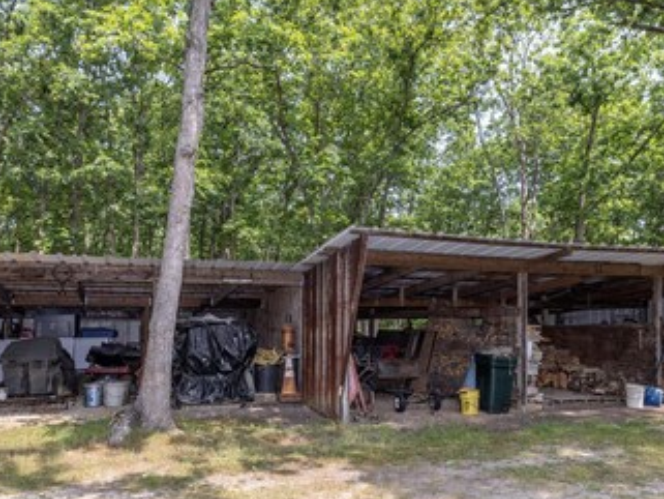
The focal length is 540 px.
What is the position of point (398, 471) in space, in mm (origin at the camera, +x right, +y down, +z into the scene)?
(742, 2477, 5696)

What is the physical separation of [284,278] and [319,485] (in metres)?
6.16

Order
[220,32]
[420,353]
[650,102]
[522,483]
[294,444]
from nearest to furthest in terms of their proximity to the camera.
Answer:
[522,483] → [294,444] → [420,353] → [220,32] → [650,102]

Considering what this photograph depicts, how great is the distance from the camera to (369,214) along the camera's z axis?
18753mm

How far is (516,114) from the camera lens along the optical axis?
833 inches

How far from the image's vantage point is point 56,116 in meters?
17.5

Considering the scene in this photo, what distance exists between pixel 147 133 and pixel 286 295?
28.3 ft

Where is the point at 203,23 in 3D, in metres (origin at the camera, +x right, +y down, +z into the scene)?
(-1.88, -3.28, 8.41)

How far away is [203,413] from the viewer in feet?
30.4

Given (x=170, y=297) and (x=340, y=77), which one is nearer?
(x=170, y=297)

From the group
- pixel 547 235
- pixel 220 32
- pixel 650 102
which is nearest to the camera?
pixel 220 32

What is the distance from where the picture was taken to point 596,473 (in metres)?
5.55

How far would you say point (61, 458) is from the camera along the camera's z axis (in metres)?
6.22

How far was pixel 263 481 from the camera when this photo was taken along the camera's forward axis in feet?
17.5

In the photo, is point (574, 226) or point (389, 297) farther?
point (574, 226)

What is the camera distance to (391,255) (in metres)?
8.58

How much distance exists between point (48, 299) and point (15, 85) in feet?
21.6

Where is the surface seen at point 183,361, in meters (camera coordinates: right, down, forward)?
(-2.92, 2.25, 10.47)

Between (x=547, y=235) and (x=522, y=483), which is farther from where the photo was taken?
(x=547, y=235)

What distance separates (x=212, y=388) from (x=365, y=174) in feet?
31.0

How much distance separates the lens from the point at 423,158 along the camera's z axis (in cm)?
2017

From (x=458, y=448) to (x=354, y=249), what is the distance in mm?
3186

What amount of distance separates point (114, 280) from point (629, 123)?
55.7ft
